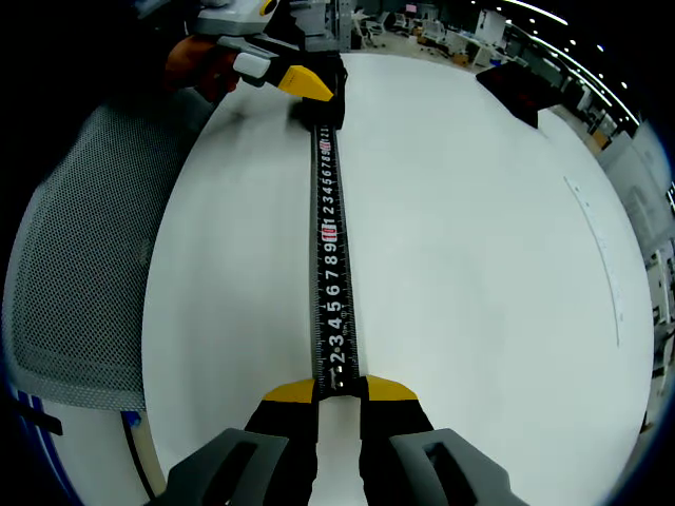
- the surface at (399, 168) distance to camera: 18.3 centimeters
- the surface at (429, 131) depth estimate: 20.5 centimeters
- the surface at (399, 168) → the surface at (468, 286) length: 11.8 centimeters
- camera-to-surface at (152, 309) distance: 13.8 centimeters
